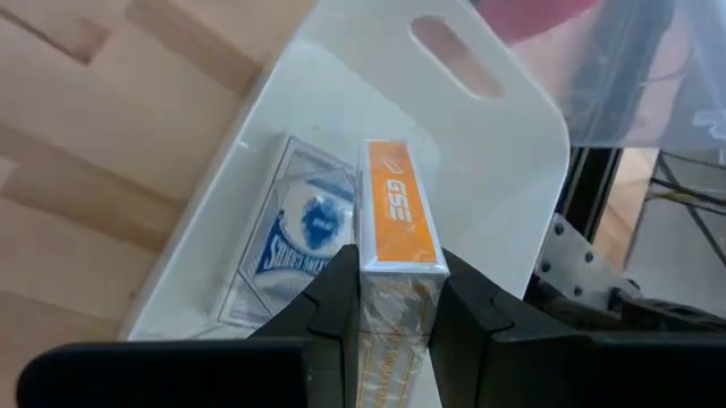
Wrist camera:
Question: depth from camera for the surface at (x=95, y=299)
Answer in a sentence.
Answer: Seen from the camera, the surface at (x=95, y=299) lies at a depth of 150 mm.

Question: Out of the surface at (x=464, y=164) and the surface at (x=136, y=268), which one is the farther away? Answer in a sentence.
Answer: Comparing how far the surface at (x=464, y=164) and the surface at (x=136, y=268) are from the camera, the farther is the surface at (x=464, y=164).

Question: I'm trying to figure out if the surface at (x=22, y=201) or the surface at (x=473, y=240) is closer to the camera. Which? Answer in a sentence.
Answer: Looking at the surface at (x=22, y=201) and the surface at (x=473, y=240), what sits nearer the lens is the surface at (x=22, y=201).

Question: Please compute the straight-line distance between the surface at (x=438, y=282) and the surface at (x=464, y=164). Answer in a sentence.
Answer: From the surface at (x=438, y=282) to the surface at (x=464, y=164) it is 134 mm.

